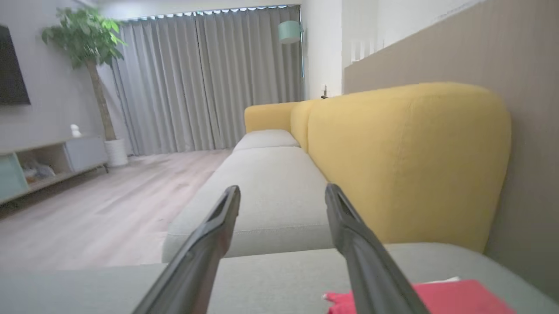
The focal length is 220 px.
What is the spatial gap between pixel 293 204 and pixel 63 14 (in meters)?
3.546

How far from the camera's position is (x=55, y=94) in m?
2.293

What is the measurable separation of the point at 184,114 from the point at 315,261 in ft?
11.938

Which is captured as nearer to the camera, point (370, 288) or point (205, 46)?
point (370, 288)

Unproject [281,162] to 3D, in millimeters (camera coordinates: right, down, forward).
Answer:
(5, -62, 1113)

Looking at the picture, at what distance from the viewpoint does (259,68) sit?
3316 millimetres

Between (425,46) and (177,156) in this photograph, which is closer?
(425,46)

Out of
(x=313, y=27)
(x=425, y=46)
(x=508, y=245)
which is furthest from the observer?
(x=313, y=27)

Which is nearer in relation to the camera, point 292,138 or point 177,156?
point 292,138

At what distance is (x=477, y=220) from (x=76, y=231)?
1925 mm

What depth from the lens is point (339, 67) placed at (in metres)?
1.663

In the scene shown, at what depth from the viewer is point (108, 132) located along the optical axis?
2.817 m

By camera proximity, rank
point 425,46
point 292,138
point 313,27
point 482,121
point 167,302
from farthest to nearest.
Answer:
1. point 313,27
2. point 292,138
3. point 425,46
4. point 482,121
5. point 167,302

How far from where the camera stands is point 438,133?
1.466 feet

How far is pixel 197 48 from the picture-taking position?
3.195 meters

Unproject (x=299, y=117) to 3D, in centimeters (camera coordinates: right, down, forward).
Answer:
(16.7, -48.8, 185.7)

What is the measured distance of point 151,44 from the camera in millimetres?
3148

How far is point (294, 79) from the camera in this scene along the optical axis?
11.115 feet

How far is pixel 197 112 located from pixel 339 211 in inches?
148.28

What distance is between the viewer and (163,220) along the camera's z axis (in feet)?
4.468

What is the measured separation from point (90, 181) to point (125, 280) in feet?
8.743

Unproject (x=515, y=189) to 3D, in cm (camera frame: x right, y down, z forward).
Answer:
(54.8, 3.6, 47.5)

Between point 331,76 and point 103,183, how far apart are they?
8.262ft
